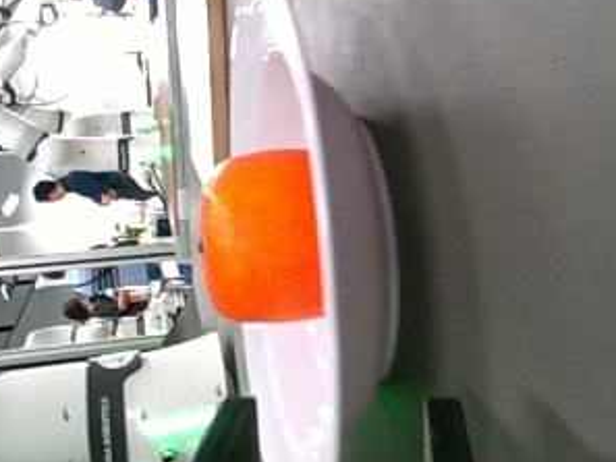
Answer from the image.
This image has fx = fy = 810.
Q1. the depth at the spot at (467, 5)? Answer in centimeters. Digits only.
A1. 19.2

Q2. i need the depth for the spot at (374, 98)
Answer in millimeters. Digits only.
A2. 274

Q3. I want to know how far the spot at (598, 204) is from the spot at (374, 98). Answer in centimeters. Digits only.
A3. 13.9

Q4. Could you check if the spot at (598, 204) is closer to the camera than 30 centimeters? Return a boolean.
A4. true

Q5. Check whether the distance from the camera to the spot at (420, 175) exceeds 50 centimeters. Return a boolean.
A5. false

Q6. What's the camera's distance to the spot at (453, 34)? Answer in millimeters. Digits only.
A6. 203

